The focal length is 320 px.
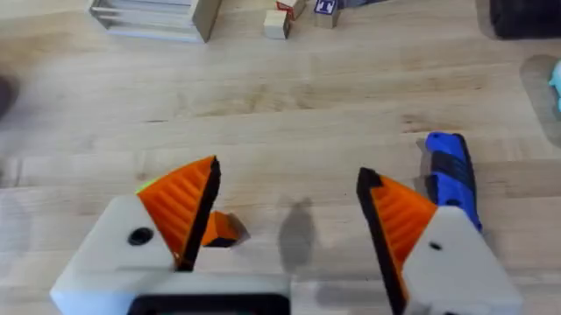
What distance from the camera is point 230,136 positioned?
455mm

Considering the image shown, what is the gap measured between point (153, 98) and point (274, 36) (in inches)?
8.17

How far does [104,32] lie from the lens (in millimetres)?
545

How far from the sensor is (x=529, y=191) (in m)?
0.382

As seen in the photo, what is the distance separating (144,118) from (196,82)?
0.313 feet

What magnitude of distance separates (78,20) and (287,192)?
48.5 cm

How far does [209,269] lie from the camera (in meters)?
0.406

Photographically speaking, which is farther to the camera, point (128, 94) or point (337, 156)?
point (128, 94)

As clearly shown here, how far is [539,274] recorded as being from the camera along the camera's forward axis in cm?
35.6

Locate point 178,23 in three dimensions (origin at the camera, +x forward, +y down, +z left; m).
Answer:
(0.507, -0.206, 0.168)

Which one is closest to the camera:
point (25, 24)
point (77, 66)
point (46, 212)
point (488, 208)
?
point (488, 208)

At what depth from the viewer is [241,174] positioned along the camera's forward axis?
436mm

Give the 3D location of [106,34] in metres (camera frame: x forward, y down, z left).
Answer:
(0.543, -0.201, 0.301)

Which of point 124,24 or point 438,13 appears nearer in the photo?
point 438,13

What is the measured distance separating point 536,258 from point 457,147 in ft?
0.496

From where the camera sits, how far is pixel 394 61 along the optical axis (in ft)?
1.495

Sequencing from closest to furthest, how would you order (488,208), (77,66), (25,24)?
(488,208) → (77,66) → (25,24)

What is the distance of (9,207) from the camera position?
0.468 m

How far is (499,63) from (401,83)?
0.435 feet

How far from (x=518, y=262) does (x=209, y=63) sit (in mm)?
481

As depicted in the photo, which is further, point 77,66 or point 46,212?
point 77,66

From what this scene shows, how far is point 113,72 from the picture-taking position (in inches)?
20.34

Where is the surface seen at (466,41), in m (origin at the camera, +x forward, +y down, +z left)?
(0.451, -0.157, -0.257)
